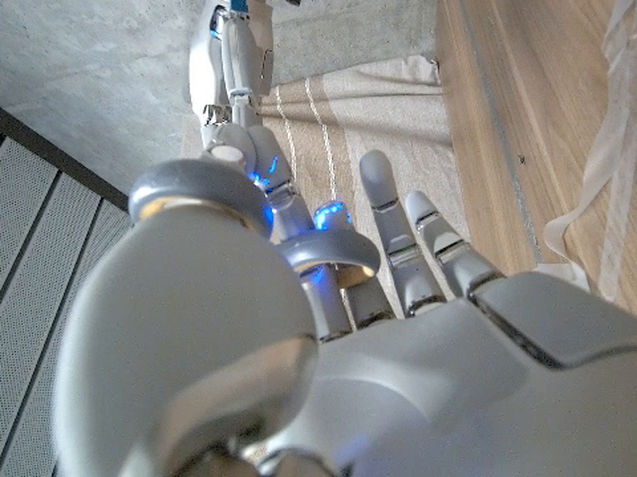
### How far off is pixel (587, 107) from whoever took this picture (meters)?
0.228

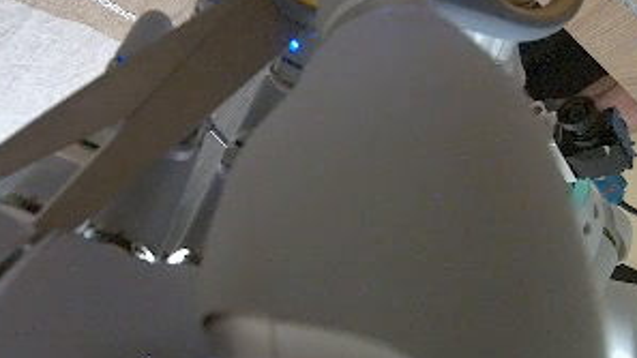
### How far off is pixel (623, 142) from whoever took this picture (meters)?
0.264

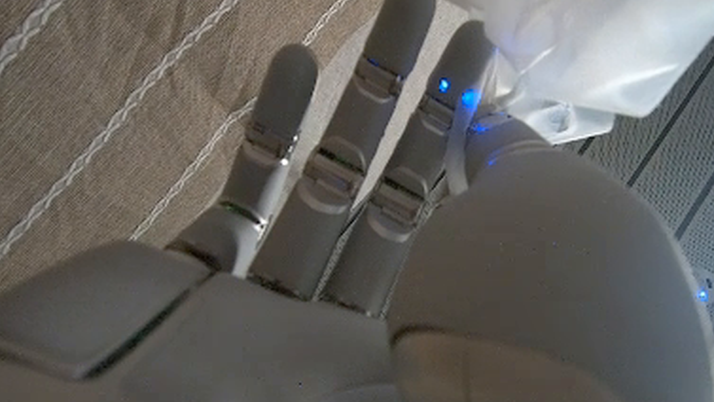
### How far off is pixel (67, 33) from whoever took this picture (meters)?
0.453

